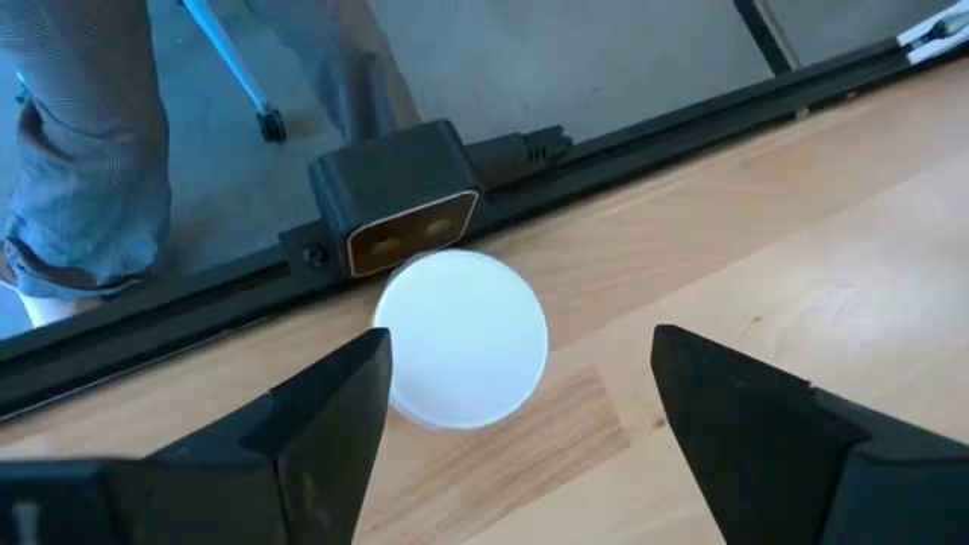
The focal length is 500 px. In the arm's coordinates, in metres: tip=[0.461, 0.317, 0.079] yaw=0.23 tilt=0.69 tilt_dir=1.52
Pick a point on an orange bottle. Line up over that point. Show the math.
Orange bottle: pixel (459, 336)
Where the gripper would land: (505, 362)
Gap right in the image ~ -0.012 m
Gap up in the image ~ 0.006 m
Image right, in the arm's axes = (cos(yaw), sin(yaw)) = (cos(0.23), sin(0.23)) = (0.974, 0.228)
Image up, in the arm's axes = (-sin(yaw), cos(yaw)) = (-0.228, 0.974)
Move = gap right * image right + gap up * image up = -0.012 * (0.974, 0.228) + 0.006 * (-0.228, 0.974) = (-0.013, 0.003) m
Goal = tip + move = (0.461, 0.317) + (-0.013, 0.003) = (0.448, 0.320) m
Distance to move = sqrt((-0.013)**2 + 0.003**2) = 0.013 m
Lined up before the move (within 0.02 m)? 0.013 < 0.02, so yes
